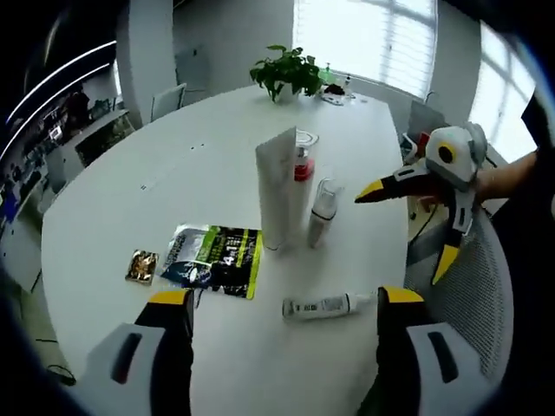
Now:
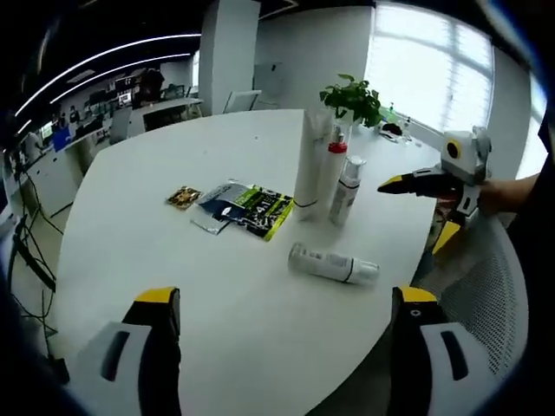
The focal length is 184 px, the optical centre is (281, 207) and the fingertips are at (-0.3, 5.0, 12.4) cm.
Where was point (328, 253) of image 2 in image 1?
[321, 299]
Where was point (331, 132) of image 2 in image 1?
[293, 157]
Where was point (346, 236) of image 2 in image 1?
[330, 262]
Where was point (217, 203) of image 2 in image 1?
[179, 267]
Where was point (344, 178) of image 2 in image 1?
[319, 209]
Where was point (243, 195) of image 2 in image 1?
[203, 245]
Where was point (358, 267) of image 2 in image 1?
[355, 303]
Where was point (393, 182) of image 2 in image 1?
[373, 191]
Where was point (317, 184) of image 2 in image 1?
[288, 218]
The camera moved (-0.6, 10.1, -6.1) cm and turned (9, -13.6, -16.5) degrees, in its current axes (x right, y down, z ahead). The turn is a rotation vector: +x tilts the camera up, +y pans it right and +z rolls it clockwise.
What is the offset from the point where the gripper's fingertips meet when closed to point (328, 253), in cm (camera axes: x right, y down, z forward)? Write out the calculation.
Match in image 1: (321, 299)
Lens distortion: too large to triangulate
Estimated depth ≈ 23.2 cm
Right of the camera ≈ 6.1 cm
Down from the camera ≈ 6.0 cm
From the fingertips = (right, down, depth) − fingertips = (6.1, 6.0, 23.2) − (-0.3, 5.0, 12.4) = (6.4, 1.0, 10.8) cm
Between the fingers? no
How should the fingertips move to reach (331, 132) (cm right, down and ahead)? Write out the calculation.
Match in image 1: (293, 157)
Lens distortion: too large to triangulate
Estimated depth ≈ 24.8 cm
Right of the camera ≈ 7.3 cm
Down from the camera ≈ -11.2 cm
From the fingertips = (right, down, depth) − fingertips = (7.3, -11.2, 24.8) − (-0.3, 5.0, 12.4) = (7.6, -16.2, 12.4) cm
Between the fingers? no
